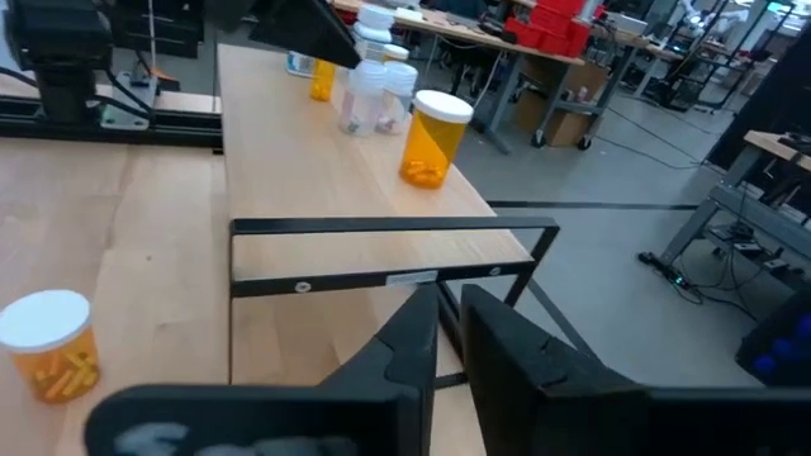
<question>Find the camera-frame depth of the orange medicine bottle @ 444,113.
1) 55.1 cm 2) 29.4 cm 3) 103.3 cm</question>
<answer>2</answer>
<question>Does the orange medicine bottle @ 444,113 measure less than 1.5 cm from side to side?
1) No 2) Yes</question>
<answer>1</answer>
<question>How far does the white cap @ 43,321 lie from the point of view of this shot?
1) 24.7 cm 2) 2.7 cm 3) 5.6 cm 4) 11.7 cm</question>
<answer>1</answer>
